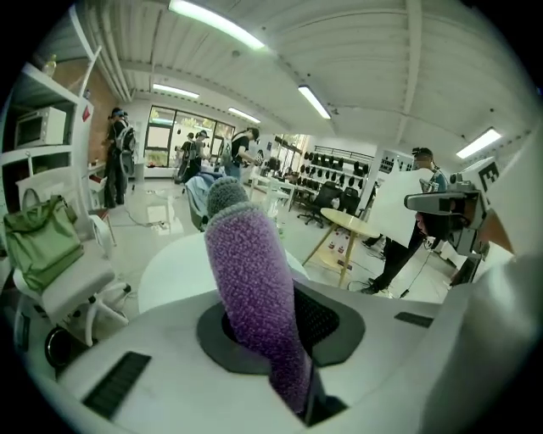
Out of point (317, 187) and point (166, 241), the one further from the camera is point (317, 187).
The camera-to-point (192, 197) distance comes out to 0.8 metres.
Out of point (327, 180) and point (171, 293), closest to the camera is point (171, 293).
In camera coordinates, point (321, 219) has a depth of 3.3 metres.
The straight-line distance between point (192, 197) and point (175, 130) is 4.7 metres.
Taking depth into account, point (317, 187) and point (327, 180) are 0.4 metres apart.
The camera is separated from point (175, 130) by 3.2 metres.
